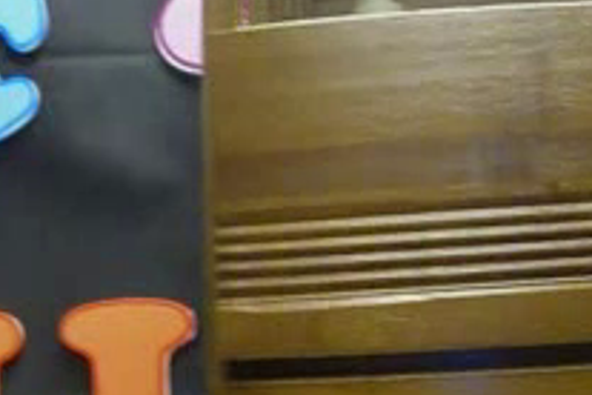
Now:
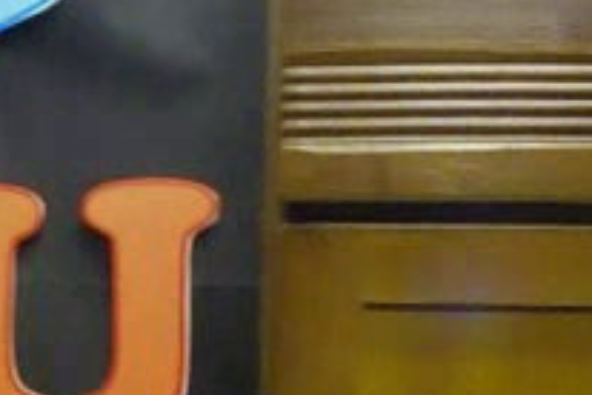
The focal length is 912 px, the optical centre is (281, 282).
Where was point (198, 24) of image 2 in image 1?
[164, 138]
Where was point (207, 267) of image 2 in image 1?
[183, 383]
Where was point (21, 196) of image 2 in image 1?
[0, 319]
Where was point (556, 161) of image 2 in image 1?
[485, 306]
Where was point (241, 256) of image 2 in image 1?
[218, 366]
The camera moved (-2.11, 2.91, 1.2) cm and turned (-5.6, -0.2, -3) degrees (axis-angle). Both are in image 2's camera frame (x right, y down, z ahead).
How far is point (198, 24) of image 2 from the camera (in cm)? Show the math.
Same point in image 1: (164, 138)
Lens distortion: too large to triangulate
Estimated depth ~ 80.6 cm
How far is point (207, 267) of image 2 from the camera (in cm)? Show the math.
Same point in image 1: (183, 383)
Lens distortion: too large to triangulate
Estimated depth ~ 80.7 cm
